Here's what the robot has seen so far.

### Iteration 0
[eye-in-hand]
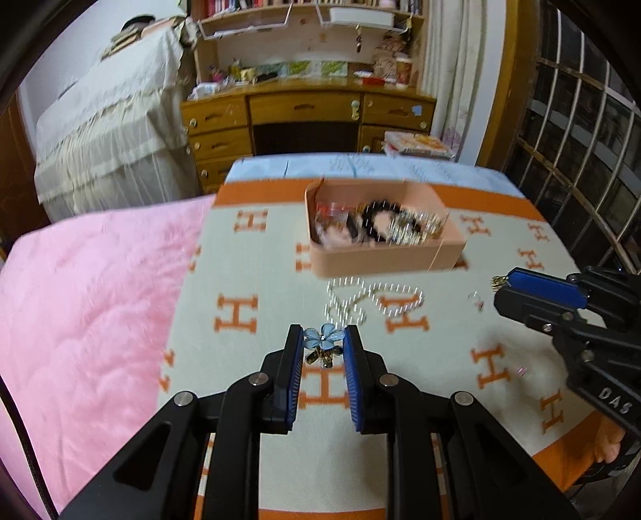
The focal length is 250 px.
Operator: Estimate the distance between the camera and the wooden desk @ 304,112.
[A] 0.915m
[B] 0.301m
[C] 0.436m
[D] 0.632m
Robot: [A]
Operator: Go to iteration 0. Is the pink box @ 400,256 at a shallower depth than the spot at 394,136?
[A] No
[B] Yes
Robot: [B]

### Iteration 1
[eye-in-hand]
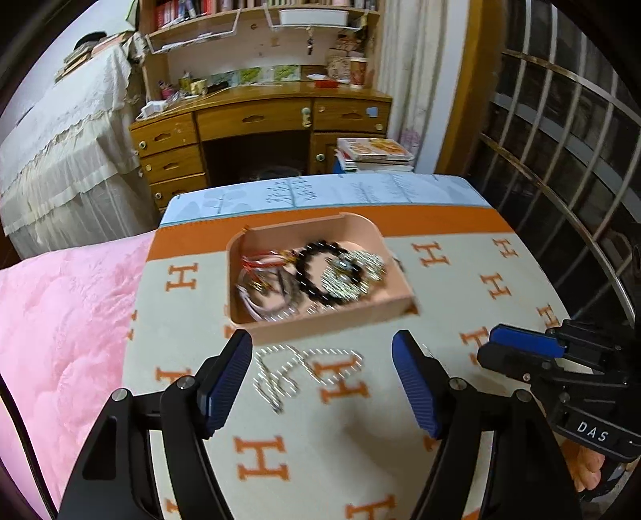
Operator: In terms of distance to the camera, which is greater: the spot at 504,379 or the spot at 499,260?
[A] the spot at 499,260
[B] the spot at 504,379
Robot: [A]
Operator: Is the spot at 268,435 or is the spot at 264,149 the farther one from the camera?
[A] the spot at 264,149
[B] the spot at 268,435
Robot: [A]
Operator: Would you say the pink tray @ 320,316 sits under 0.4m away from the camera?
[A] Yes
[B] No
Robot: [A]

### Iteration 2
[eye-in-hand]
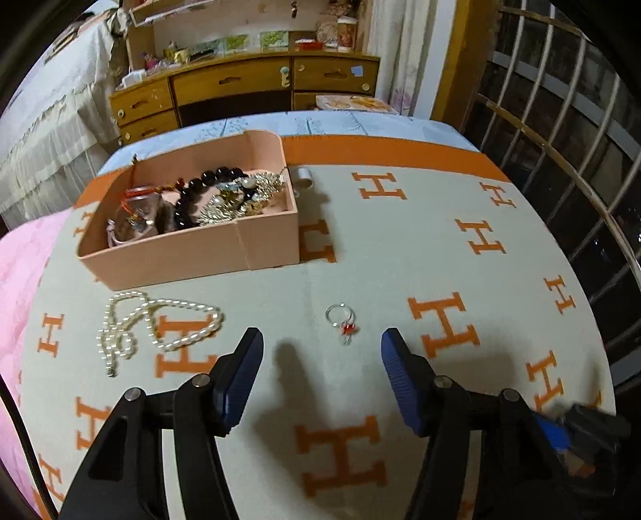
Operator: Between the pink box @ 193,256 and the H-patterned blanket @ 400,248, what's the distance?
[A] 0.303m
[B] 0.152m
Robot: [B]
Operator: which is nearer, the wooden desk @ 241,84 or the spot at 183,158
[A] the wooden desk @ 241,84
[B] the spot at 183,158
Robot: [B]
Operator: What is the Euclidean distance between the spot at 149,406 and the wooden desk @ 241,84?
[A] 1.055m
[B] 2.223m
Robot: [A]
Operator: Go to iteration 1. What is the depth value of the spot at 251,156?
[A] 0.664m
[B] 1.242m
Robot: [B]
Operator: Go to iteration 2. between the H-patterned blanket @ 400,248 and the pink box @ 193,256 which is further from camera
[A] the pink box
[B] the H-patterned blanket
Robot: [B]
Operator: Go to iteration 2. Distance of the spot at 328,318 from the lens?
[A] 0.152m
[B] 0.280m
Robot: [A]
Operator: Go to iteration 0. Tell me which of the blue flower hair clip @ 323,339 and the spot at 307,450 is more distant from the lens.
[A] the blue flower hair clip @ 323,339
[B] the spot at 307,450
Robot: [B]
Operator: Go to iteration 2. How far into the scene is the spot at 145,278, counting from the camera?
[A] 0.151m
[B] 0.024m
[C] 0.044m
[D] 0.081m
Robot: [A]
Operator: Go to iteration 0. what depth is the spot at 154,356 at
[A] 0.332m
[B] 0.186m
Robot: [A]
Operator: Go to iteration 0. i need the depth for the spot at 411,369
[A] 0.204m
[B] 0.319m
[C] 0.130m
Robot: [A]
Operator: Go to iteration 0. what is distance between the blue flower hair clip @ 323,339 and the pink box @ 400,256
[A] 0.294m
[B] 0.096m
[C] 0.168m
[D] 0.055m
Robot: [C]
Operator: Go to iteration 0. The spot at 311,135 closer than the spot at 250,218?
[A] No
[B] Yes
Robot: [A]
